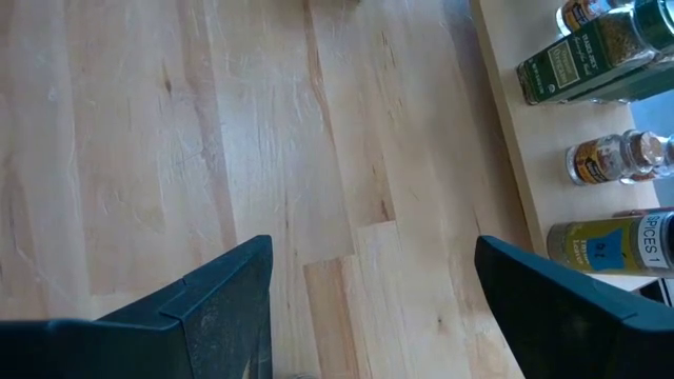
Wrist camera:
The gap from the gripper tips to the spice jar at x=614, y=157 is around 11.4 inches.
